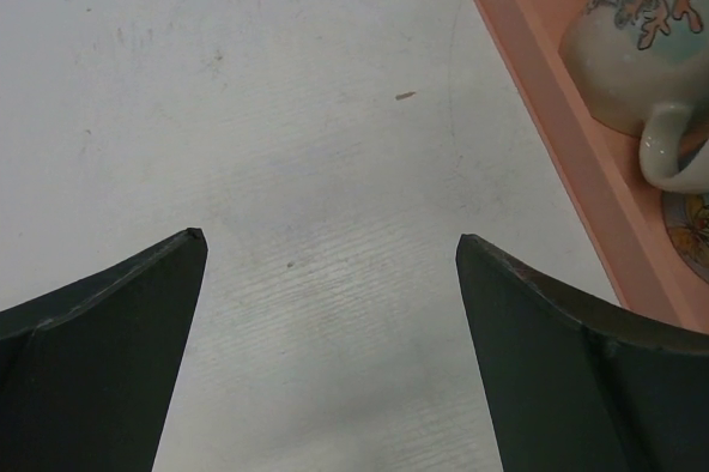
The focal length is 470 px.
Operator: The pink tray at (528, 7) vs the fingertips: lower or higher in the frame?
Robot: The pink tray at (528, 7) is higher in the frame.
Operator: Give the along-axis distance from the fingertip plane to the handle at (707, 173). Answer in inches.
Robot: Around 1.9 inches to go.
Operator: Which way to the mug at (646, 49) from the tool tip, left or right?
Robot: right
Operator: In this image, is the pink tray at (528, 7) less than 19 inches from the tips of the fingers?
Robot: Yes.
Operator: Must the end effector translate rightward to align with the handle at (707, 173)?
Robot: Yes.
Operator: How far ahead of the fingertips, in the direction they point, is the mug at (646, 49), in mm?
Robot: I'd say 101 millimeters.
